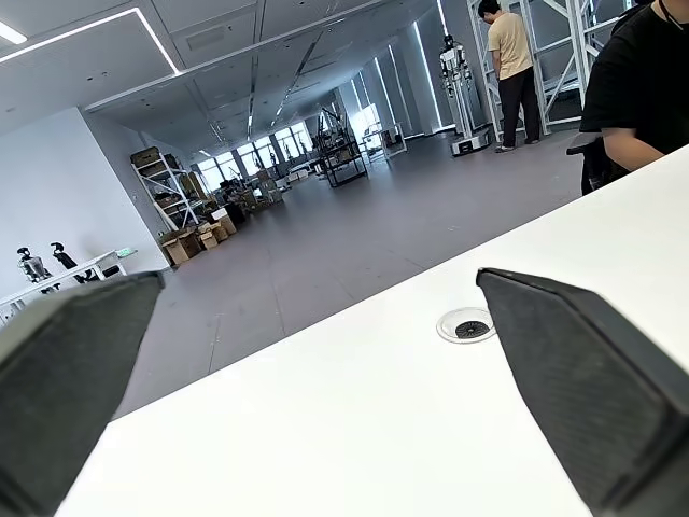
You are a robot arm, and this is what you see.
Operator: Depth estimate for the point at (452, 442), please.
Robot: 238 mm
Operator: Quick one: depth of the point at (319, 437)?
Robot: 284 mm
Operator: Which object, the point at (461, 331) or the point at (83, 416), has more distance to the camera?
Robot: the point at (461, 331)
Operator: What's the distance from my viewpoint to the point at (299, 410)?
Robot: 321 mm
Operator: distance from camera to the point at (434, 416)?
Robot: 261 mm
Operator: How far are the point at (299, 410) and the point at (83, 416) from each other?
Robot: 278 mm
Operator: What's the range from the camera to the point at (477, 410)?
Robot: 251 mm
